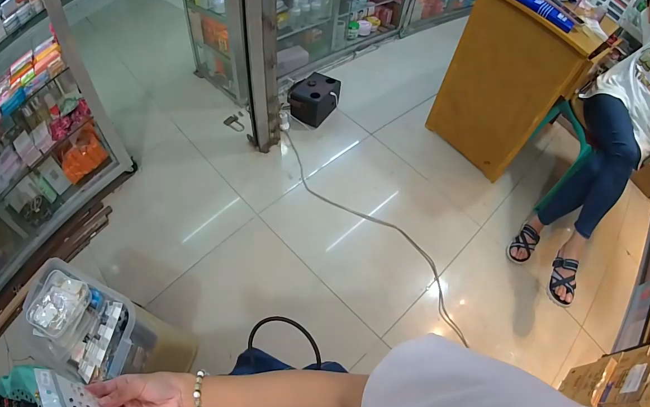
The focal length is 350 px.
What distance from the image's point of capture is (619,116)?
79.6 centimetres

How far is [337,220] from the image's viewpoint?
121.2 cm

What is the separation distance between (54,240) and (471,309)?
1.626 m

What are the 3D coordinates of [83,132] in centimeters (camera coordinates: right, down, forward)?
(-102.8, -33.5, 117.7)

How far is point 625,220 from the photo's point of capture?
1.293 metres

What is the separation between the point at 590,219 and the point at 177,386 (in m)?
1.149

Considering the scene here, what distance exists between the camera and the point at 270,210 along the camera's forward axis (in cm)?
123.7

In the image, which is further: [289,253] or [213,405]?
[289,253]

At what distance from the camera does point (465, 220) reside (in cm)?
124.5

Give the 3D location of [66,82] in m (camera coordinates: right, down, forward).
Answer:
(-1.056, -0.527, 1.042)

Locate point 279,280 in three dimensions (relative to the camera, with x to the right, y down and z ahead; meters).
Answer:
(-0.146, 0.241, 1.067)

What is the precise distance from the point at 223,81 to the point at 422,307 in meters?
1.311

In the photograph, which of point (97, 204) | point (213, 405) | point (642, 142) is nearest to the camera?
point (213, 405)

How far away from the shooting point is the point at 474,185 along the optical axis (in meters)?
1.325

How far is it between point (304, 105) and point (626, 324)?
1.655m

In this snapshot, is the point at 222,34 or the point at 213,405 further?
the point at 222,34

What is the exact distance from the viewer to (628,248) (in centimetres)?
121.3

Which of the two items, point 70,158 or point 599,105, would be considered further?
point 70,158

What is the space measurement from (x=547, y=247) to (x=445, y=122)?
0.686 m

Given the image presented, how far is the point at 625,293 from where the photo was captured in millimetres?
1094

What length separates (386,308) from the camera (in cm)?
102.7

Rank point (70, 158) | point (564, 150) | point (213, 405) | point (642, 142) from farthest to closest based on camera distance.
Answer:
point (564, 150) → point (70, 158) → point (642, 142) → point (213, 405)

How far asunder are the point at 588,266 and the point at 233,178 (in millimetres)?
1549
